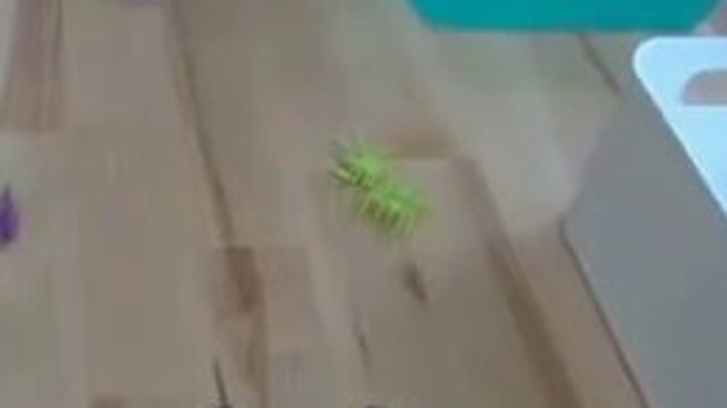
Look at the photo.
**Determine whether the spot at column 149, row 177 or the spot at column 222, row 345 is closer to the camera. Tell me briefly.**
The spot at column 222, row 345 is nearer the lens.

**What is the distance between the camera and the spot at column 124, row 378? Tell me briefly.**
About 29.6 centimetres.

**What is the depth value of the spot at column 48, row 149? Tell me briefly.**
Estimated at 35.9 centimetres.

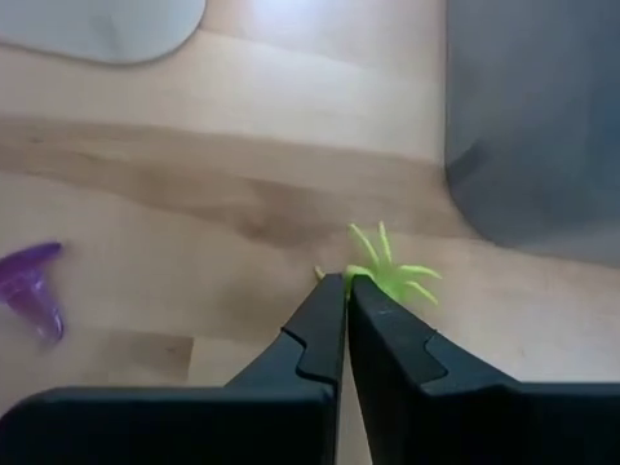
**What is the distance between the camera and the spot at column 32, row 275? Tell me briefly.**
About 10.1 centimetres.

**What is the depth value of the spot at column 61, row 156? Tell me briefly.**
Estimated at 11.1 centimetres.

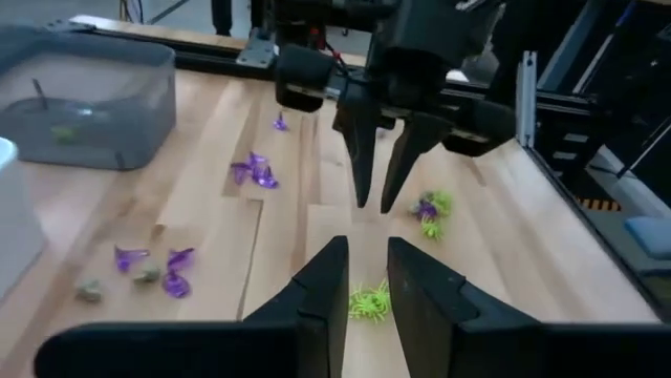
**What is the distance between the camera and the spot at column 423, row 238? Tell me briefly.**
About 33.0 centimetres.

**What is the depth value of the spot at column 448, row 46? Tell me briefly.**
Estimated at 20.8 centimetres.

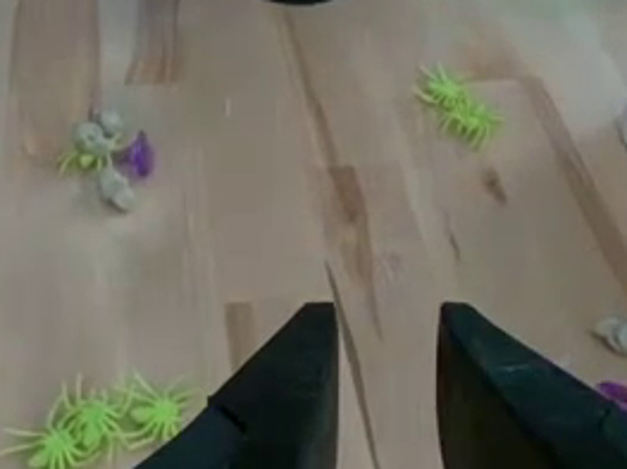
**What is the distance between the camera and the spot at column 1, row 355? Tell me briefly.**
About 28.7 centimetres.

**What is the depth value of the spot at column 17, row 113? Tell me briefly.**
Estimated at 35.9 centimetres.

